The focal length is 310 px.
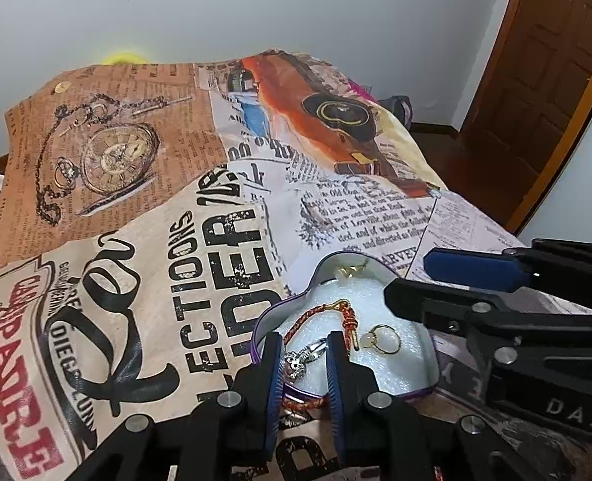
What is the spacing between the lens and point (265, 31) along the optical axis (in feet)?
3.63

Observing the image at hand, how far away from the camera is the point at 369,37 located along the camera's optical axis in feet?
4.19

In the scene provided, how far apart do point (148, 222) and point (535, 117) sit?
1.97 meters

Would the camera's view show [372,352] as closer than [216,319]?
Yes

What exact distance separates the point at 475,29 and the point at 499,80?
14.47 inches

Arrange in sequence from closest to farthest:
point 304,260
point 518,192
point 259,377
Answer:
1. point 259,377
2. point 304,260
3. point 518,192

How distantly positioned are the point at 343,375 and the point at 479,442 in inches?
1.88

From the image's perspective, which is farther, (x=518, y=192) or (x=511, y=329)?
(x=518, y=192)

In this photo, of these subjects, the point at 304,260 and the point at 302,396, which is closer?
the point at 302,396

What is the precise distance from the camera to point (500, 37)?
127.3cm

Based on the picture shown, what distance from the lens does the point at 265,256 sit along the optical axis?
218mm

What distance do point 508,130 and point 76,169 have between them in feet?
6.80

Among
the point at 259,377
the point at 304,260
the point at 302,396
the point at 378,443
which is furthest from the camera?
the point at 304,260

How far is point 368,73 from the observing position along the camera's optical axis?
1.45 m

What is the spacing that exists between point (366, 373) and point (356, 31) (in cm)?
159.2

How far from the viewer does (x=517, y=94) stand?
133.2cm

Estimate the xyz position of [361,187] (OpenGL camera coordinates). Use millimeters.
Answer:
(63, 53, -293)

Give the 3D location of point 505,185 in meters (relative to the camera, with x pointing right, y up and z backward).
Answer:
(1.331, 0.382, -1.603)

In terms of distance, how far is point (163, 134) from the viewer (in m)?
0.40

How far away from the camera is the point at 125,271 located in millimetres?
220

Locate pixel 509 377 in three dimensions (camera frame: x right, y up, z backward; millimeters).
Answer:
(56, -35, -60)

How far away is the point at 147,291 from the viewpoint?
0.18m

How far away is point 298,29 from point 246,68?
2.557ft
